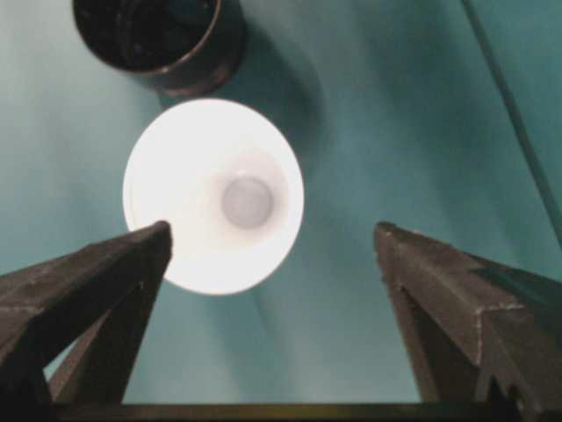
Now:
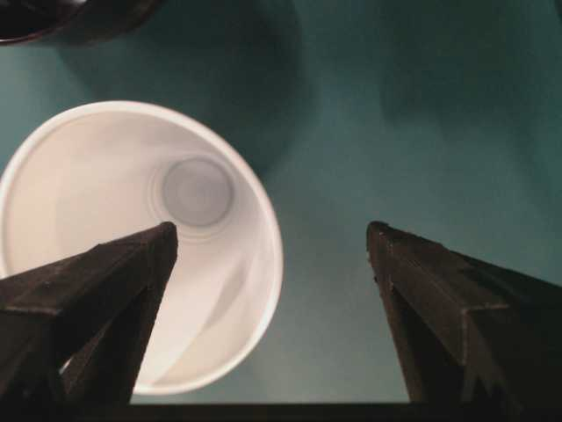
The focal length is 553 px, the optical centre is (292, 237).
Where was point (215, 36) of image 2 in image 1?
[265, 96]
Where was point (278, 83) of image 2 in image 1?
[307, 127]
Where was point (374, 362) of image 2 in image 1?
[379, 341]
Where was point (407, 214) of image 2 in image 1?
[400, 219]
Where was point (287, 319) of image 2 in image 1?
[310, 303]
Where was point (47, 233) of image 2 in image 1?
[147, 201]
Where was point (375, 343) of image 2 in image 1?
[379, 324]
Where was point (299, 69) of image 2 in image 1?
[321, 117]
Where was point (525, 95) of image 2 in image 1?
[481, 133]
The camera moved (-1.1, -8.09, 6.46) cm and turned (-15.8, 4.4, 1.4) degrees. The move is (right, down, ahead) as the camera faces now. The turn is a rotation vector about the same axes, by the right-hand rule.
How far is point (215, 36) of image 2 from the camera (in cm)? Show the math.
Same point in image 1: (265, 96)
Lens distortion: small
With the camera's turn undone = (265, 96) rotated by (15.8, -4.4, -1.4) degrees = (210, -84)
Disparity in y = -84 - 36 = -120 px
Pixels from centre = -84 - 237 = -321 px
Depth = (focal length × move down - pixels from centre × move ahead) / disparity = (553 × (-8.09) - (-321) × 6.46) / (-120) = (-4473.77 - (-2073.66)) / (-120) = -2400.11 / (-120) = 20.0 cm
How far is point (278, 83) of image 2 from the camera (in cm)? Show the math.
Same point in image 1: (307, 127)
Lens distortion: small
With the camera's turn undone = (307, 127) rotated by (15.8, -4.4, -1.4) degrees = (259, -46)
Disparity in y = -46 - 83 = -129 px
Pixels from centre = -46 - 237 = -283 px
Depth = (focal length × move down - pixels from centre × move ahead) / disparity = (553 × (-8.09) - (-283) × 6.46) / (-129) = (-4473.77 - (-1828.18)) / (-129) = -2645.59 / (-129) = 20.5 cm
